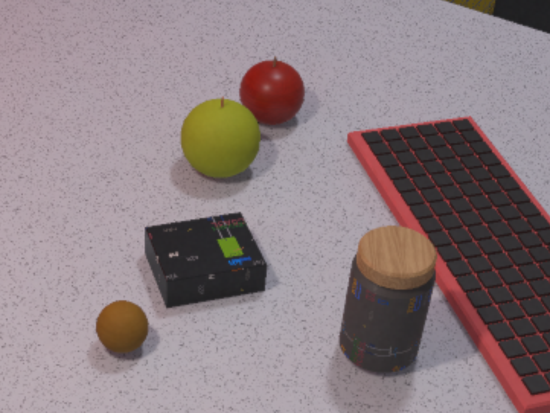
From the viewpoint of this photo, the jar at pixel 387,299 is 799mm away.
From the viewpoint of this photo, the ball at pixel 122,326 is 822mm away.
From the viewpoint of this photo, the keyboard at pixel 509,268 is 935mm away.
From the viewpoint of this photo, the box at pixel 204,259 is 894mm away.
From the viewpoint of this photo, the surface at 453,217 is 984mm away.
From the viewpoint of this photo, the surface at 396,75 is 1191mm away.
